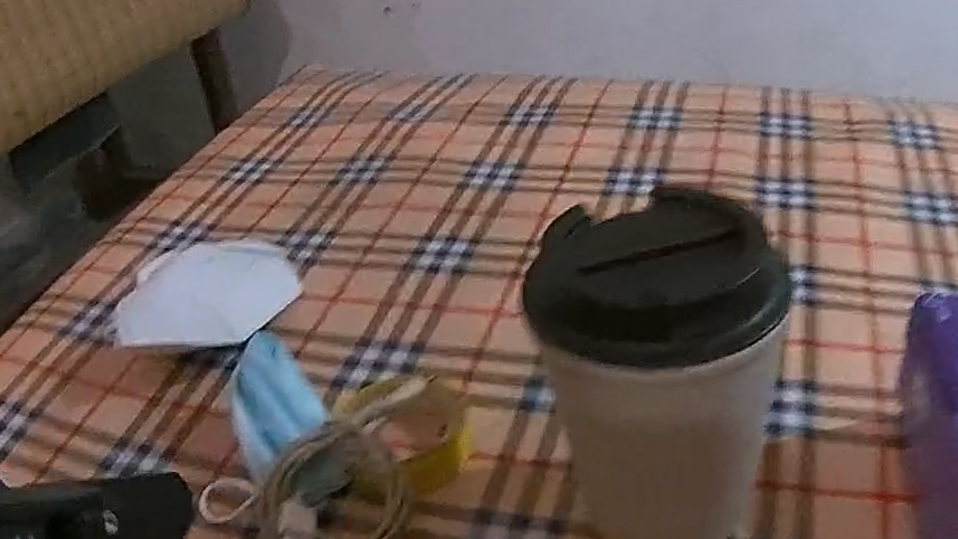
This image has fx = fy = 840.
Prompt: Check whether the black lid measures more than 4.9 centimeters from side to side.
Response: Yes.

